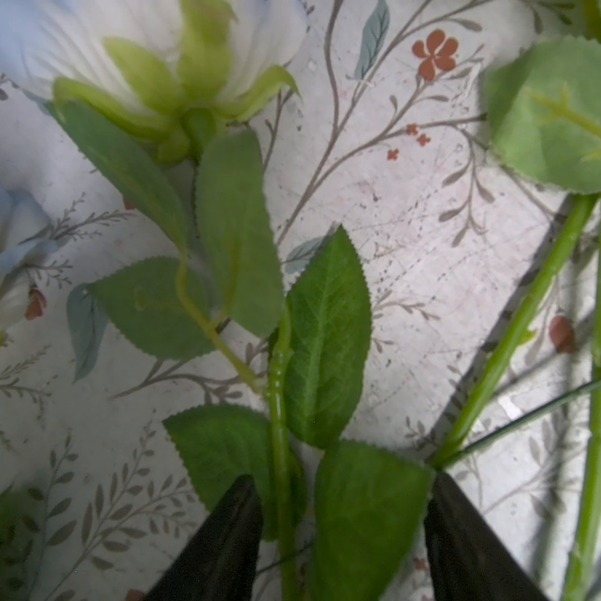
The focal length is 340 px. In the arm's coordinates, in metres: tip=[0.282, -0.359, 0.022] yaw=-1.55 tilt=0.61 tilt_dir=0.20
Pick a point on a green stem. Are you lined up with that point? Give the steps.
Green stem: at (281, 432)
Going straight down, the gripper lands at: (342, 475)
Error right in the image ≈ -0.019 m
Error up in the image ≈ 0.012 m
Image right, in the arm's axes = (cos(yaw), sin(yaw)) = (cos(-1.55), sin(-1.55)) = (0.021, -1.000)
Image up, in the arm's axes = (-sin(yaw), cos(yaw)) = (1.000, 0.021)
Move = error right × image right + error up × image up = -0.019 × (0.021, -1.000) + 0.012 × (1.000, 0.021) = (0.012, 0.019) m
New position = tip + move = (0.282, -0.359) + (0.012, 0.019) = (0.294, -0.340) m
Length of the move = √(0.012² + 0.019²) = 0.022 m
Lined up (within 0.02 m)? 0.022 ≥ 0.02, so no
